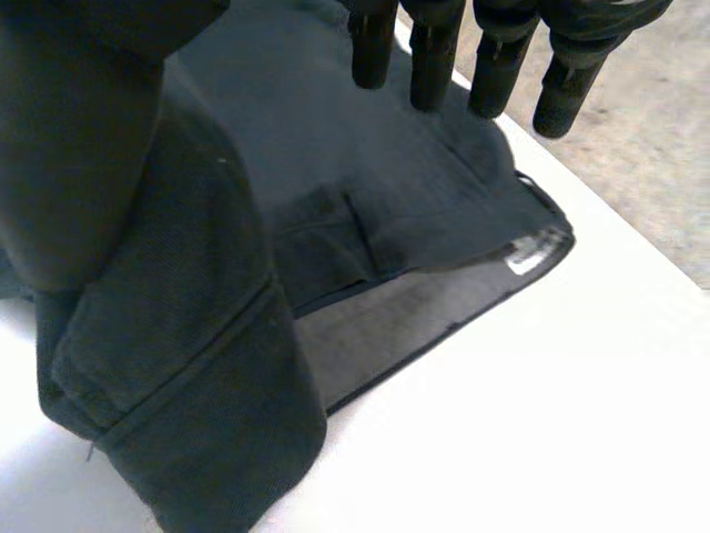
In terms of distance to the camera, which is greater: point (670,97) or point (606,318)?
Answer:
Point (670,97)
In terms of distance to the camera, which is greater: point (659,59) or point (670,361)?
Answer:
Point (659,59)
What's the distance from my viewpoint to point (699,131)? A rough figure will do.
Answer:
~495 millimetres
